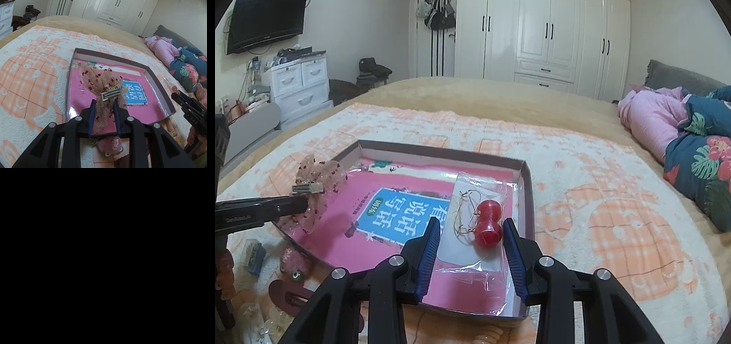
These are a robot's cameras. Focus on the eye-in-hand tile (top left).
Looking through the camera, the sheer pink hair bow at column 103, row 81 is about 12 cm away.
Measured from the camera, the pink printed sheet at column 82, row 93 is 18 cm away.
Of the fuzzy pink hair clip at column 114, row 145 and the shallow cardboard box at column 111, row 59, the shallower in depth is the fuzzy pink hair clip.
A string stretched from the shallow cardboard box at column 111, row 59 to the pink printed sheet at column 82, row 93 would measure 16 cm.
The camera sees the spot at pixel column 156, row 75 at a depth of 40 cm.
